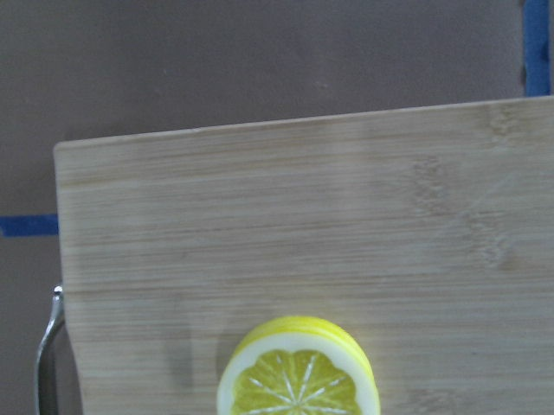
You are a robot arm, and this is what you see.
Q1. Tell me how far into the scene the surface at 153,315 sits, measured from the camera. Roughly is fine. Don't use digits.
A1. Seventeen centimetres.

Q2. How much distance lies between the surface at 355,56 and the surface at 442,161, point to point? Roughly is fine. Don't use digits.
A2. Six centimetres.

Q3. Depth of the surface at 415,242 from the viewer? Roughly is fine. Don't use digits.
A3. Sixteen centimetres.

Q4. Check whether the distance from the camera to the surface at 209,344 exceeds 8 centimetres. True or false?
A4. True.

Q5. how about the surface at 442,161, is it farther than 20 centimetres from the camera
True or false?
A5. False.

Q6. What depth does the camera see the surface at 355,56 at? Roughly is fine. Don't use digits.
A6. Eighteen centimetres.

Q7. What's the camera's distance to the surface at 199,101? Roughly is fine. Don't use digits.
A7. Eighteen centimetres.

